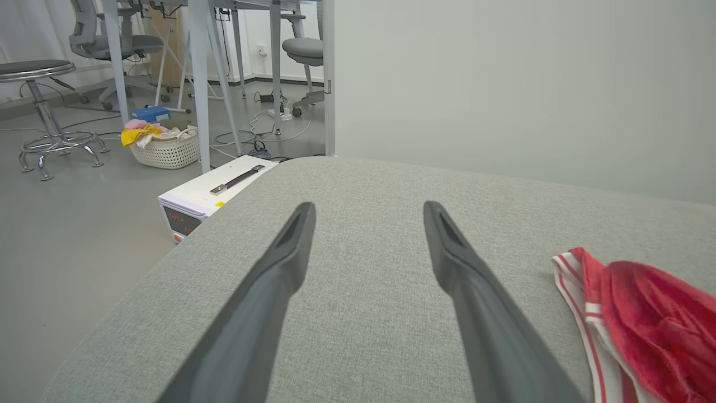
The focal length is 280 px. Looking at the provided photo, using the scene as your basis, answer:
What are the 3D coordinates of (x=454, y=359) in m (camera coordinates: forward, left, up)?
(0.211, -0.076, -0.131)

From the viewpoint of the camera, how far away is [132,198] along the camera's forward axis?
1064 mm

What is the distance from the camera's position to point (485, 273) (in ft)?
0.24

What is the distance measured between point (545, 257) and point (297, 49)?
1.91m

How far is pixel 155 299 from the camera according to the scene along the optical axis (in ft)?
0.85

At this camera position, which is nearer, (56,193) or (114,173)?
(56,193)

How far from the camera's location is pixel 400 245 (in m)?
0.31

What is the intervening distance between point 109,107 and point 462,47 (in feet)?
8.52

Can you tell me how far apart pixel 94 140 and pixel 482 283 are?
2.06 m

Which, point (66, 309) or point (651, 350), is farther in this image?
point (66, 309)

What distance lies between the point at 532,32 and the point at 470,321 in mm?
693

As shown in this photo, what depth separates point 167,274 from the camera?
28.8cm

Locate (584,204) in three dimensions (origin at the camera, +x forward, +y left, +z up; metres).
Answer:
(0.397, -0.337, -0.018)

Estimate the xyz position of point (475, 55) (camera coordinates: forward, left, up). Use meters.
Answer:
(0.603, -0.262, 0.305)

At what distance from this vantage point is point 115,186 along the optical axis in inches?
45.12

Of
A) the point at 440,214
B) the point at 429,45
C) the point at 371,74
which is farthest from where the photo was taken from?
the point at 371,74

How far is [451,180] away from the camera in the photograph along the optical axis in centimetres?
45.3

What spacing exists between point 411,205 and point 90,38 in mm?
2640

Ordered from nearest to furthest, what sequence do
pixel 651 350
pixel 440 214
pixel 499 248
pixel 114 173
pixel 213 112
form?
pixel 440 214 → pixel 651 350 → pixel 499 248 → pixel 114 173 → pixel 213 112

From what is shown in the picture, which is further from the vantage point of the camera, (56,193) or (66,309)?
(56,193)

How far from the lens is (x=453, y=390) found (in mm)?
194

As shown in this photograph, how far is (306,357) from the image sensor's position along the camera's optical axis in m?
0.21

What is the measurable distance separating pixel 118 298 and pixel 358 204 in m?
0.73
